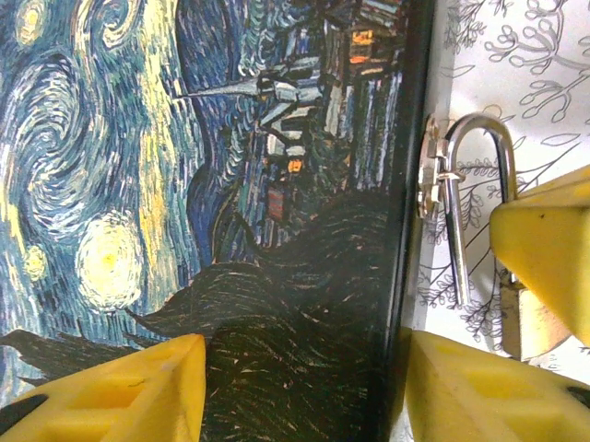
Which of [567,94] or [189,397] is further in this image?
[567,94]

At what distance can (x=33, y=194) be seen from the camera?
0.429 ft

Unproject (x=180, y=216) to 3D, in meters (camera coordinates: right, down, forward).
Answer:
(-0.033, -0.001, 0.099)

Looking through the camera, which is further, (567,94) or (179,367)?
(567,94)

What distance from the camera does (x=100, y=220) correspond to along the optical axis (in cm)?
11.4

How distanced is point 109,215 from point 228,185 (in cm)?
4.6

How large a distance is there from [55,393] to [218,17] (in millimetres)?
95

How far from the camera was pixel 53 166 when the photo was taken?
126 mm

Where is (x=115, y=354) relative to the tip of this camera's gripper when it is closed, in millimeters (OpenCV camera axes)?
(-58, 7, 15)

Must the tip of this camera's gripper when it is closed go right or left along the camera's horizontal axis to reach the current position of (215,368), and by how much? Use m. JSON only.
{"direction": "left", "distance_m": 0.023}

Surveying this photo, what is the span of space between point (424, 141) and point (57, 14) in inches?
5.43

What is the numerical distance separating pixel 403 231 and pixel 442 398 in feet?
0.10

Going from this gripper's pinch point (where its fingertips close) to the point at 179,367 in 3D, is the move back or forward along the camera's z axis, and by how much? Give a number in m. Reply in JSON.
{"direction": "back", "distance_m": 0.021}

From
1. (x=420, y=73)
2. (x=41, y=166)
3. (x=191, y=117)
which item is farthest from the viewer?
(x=41, y=166)

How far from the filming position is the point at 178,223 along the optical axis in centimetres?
10.0

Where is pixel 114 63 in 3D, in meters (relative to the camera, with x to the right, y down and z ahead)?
(-0.059, -0.051, 0.114)

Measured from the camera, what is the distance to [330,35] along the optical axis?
0.267 feet

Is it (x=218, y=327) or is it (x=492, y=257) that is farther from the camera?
(x=492, y=257)

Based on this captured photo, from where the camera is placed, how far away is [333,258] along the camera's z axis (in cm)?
8.0

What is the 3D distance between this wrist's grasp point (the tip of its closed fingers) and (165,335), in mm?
40

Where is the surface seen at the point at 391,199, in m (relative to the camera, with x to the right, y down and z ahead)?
(0.019, -0.005, 0.074)

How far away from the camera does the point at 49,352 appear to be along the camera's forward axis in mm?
124

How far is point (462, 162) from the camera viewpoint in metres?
0.15

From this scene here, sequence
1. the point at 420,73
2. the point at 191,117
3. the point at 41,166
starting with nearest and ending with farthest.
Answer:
the point at 420,73, the point at 191,117, the point at 41,166

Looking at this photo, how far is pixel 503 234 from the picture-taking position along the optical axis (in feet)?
0.34
